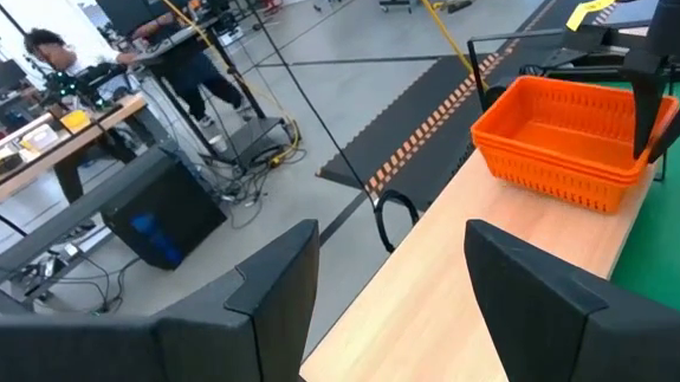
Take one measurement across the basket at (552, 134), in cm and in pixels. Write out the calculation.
True size ~ 16.3 cm
Edge pixels: (472, 129), (647, 156)
Size in the image = sqrt((647 - 472)**2 + (156 - 129)**2) = 177 px
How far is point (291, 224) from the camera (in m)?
2.199
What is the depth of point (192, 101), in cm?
284.5
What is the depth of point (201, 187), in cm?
237.7
